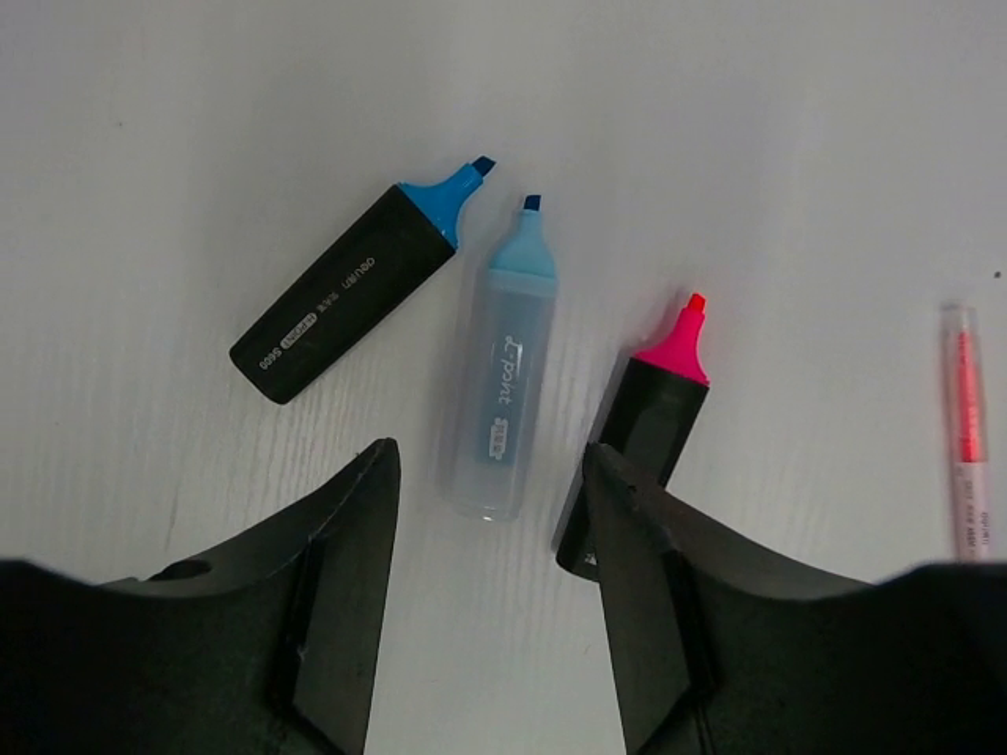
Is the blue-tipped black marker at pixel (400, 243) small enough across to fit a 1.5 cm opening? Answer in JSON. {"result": false}
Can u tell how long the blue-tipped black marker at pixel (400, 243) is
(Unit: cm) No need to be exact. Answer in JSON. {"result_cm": 10}
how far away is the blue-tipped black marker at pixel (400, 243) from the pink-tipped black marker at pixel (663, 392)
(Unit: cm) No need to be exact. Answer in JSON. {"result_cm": 9}
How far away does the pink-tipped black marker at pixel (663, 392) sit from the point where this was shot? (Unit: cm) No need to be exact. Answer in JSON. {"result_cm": 19}
